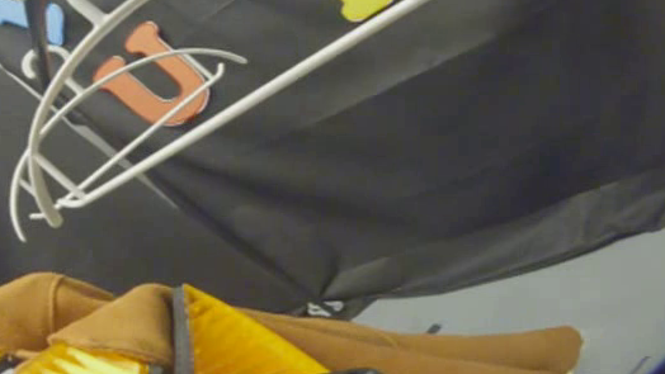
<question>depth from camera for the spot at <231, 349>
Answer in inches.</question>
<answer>~4.0 in</answer>
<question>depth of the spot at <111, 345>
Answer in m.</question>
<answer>~0.088 m</answer>
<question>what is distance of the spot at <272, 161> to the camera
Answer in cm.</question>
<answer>~78.2 cm</answer>
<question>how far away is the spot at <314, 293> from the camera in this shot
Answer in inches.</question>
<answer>~37.4 in</answer>
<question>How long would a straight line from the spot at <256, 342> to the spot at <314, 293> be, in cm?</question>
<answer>~87.6 cm</answer>
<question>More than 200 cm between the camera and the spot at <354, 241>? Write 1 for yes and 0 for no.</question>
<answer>0</answer>
